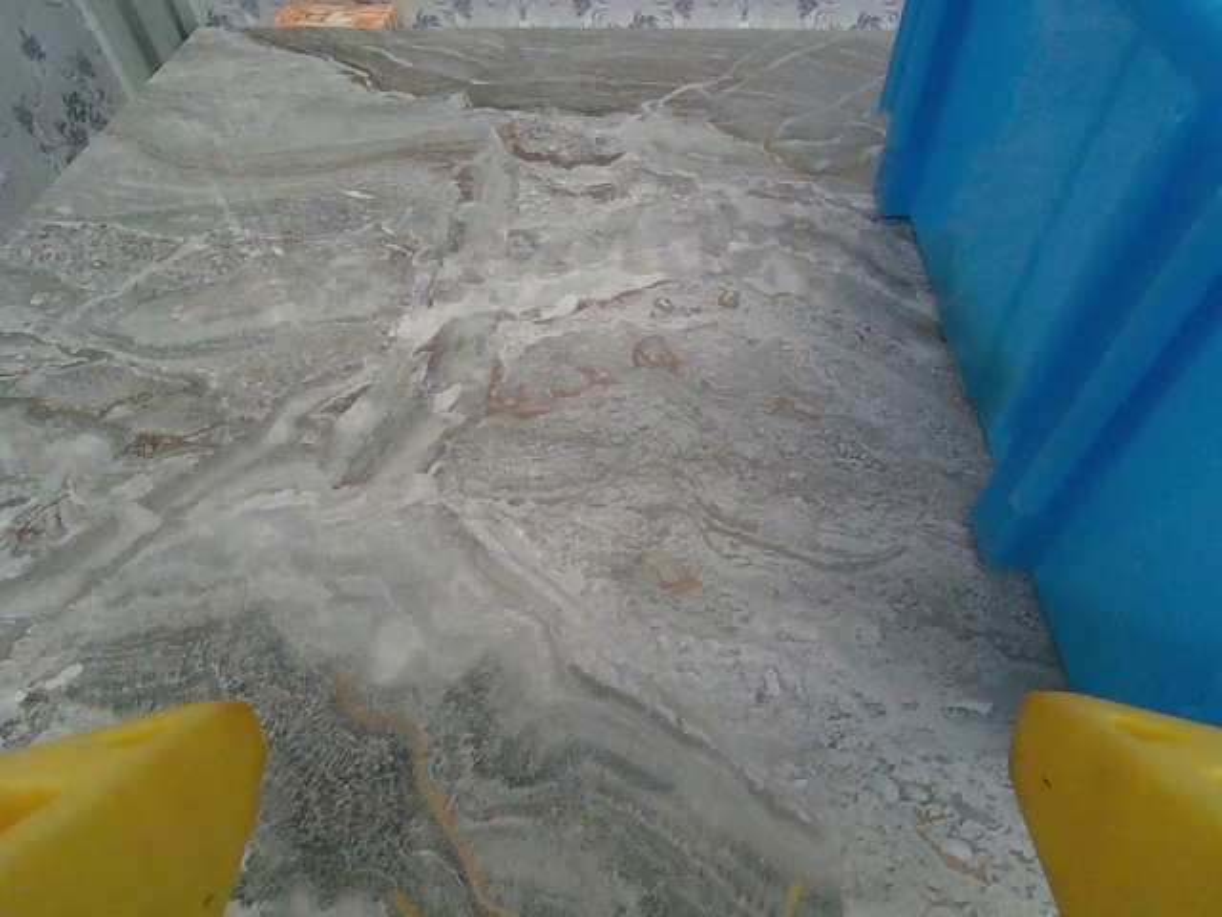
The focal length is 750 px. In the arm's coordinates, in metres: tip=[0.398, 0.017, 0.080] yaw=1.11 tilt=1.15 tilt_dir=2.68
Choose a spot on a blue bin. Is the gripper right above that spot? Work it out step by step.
Blue bin: pixel (1051, 167)
Going straight down, the gripper lands at: (633, 858)
Gap right in the image: about 0.089 m
Gap up in the image: about 0.113 m
Image right, in the arm's axes = (cos(yaw), sin(yaw)) = (cos(1.11), sin(1.11)) = (0.445, 0.896)
Image up, in the arm's axes = (-sin(yaw), cos(yaw)) = (-0.896, 0.445)
Move = gap right * image right + gap up * image up = 0.089 * (0.445, 0.896) + 0.113 * (-0.896, 0.445) = (-0.062, 0.130) m
New position = tip + move = (0.398, 0.017) + (-0.062, 0.130) = (0.336, 0.147) m
Length of the move = sqrt((-0.062)^2 + 0.130^2) = 0.144 m
Lined up (within 0.02 m)? 0.144 >= 0.02, so no
